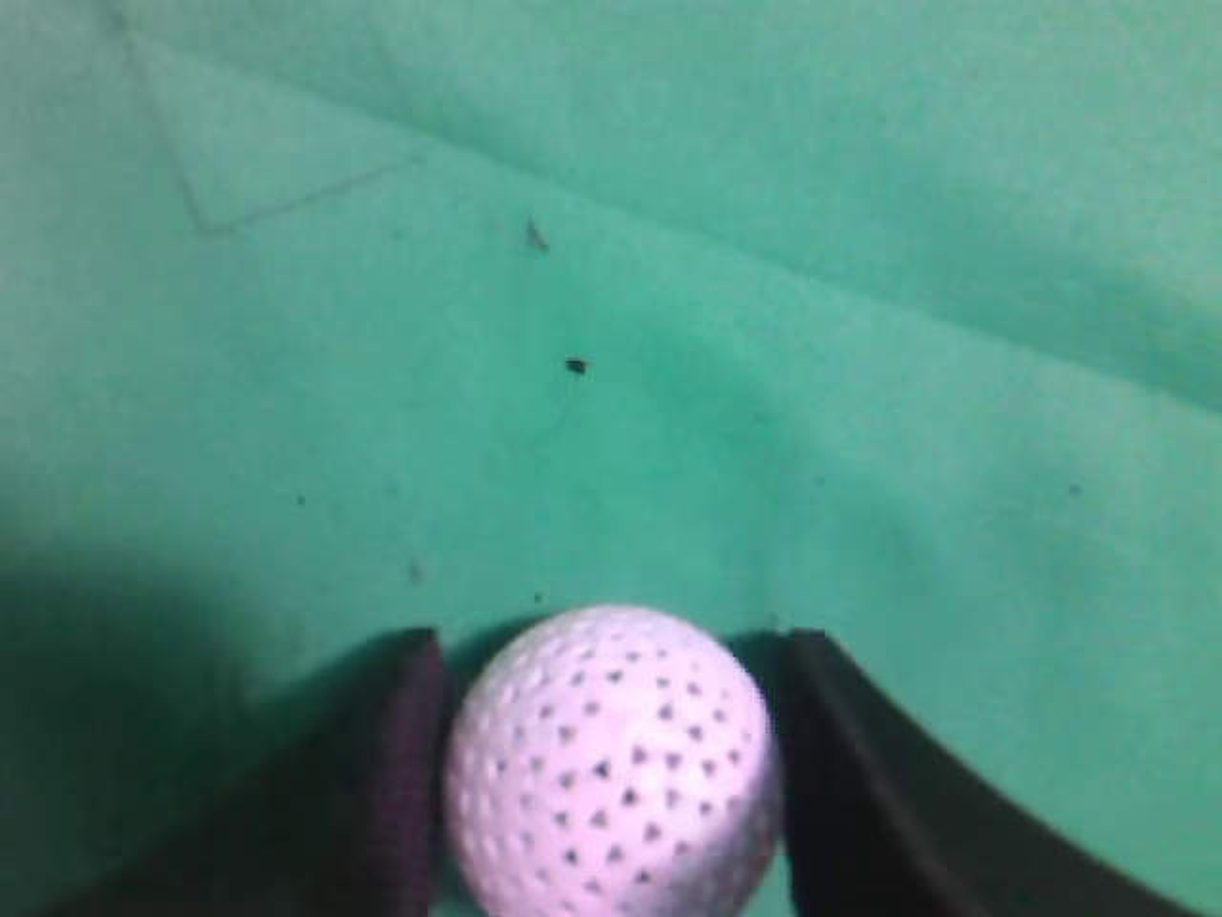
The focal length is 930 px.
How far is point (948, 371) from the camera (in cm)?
12.8
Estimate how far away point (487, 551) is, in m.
0.13
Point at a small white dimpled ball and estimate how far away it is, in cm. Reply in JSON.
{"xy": [613, 763], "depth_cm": 9.9}
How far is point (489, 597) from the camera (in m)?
0.13
